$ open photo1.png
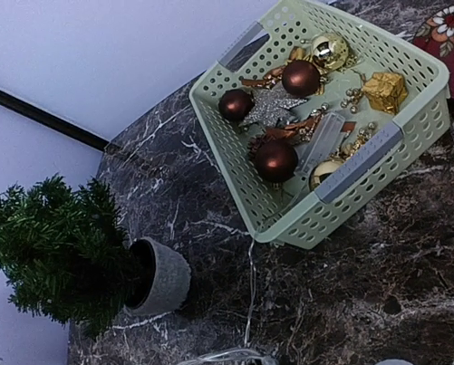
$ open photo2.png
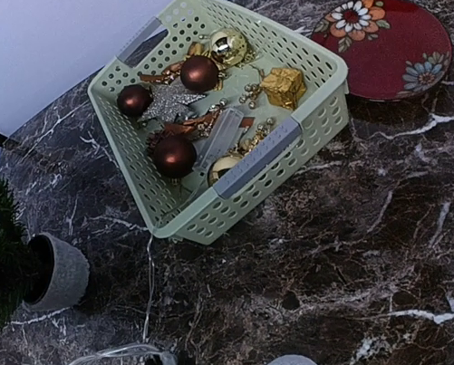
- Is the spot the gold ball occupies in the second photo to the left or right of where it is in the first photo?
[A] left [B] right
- A
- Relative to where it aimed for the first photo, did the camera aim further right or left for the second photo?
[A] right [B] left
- A
